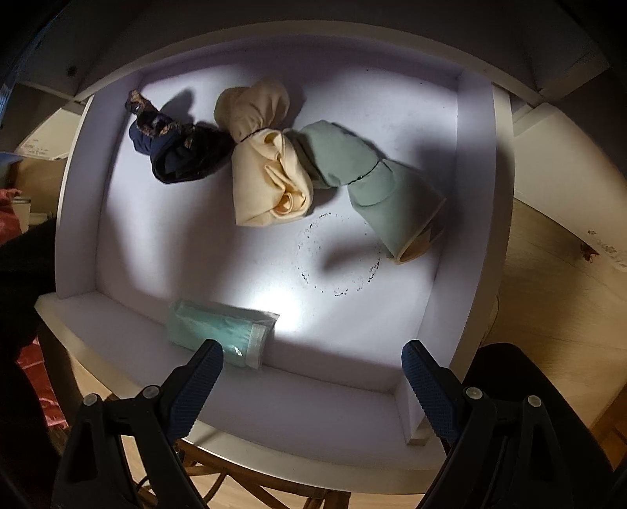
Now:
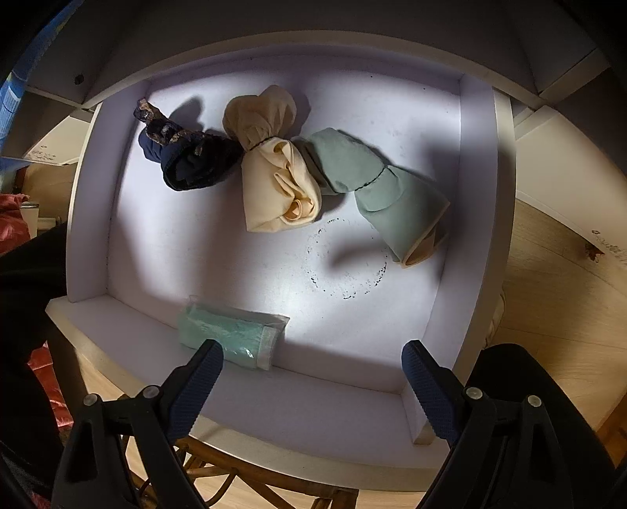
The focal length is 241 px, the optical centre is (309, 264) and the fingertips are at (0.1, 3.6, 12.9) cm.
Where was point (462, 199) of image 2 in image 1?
[459, 196]
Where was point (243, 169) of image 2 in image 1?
[234, 162]
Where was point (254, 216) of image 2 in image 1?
[244, 209]
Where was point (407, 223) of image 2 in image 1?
[401, 219]
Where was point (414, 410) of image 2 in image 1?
[407, 411]
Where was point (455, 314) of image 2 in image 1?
[451, 312]
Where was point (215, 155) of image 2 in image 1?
[206, 148]
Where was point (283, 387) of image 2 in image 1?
[273, 386]
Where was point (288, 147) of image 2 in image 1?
[279, 138]
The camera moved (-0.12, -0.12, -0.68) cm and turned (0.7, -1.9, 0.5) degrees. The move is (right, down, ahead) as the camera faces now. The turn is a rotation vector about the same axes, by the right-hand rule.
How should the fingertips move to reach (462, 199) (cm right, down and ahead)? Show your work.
In image 1: (459, 196)
Lens distortion: too large to triangulate
Estimated depth ≈ 18.2 cm
Right of the camera ≈ 14.0 cm
Down from the camera ≈ -6.0 cm
From the fingertips = (right, down, depth) - fingertips = (14.0, -6.0, 18.2) - (0.1, 3.6, 12.9) = (13.9, -9.6, 5.3) cm
Would the fingertips close on that exact spot? no
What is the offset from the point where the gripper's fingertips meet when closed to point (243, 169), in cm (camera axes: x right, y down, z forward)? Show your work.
In image 1: (234, 162)
Lens distortion: too large to triangulate
Estimated depth ≈ 19.7 cm
Right of the camera ≈ -5.9 cm
Down from the camera ≈ -8.5 cm
From the fingertips = (right, down, depth) - fingertips = (-5.9, -8.5, 19.7) - (0.1, 3.6, 12.9) = (-6.0, -12.1, 6.8) cm
Would the fingertips close on that exact spot? no
